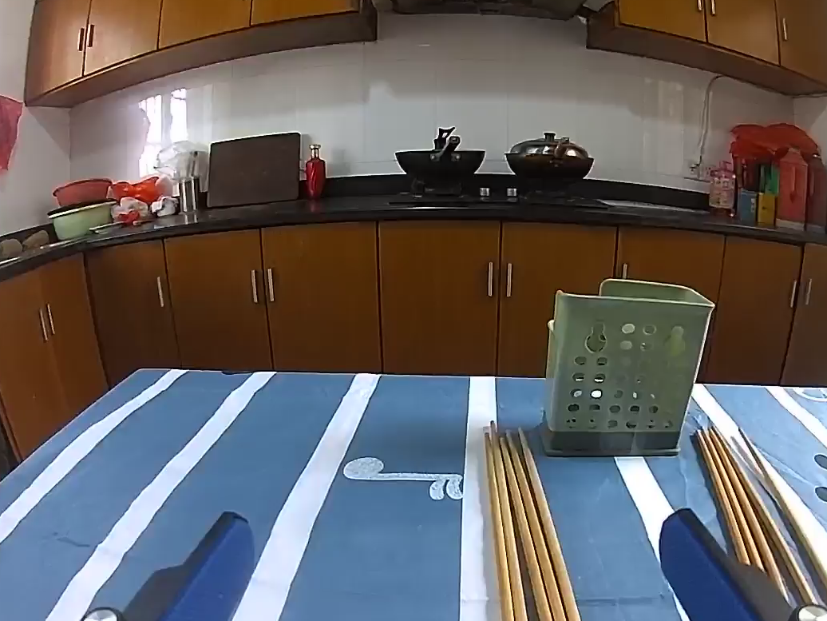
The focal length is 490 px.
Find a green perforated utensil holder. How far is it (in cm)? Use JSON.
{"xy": [625, 372], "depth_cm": 37.3}
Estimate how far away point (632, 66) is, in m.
1.659
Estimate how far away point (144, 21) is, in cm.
118.1
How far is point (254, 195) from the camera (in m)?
1.749
